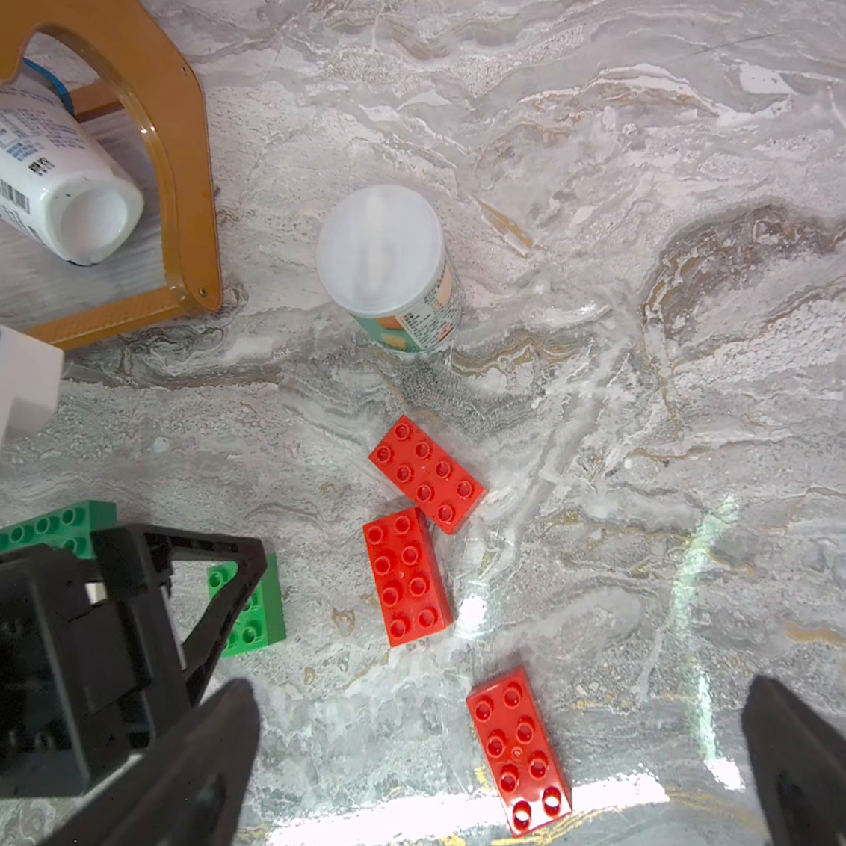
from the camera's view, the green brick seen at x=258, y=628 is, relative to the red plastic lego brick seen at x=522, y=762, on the left.
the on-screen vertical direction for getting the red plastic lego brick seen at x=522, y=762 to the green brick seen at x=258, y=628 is up
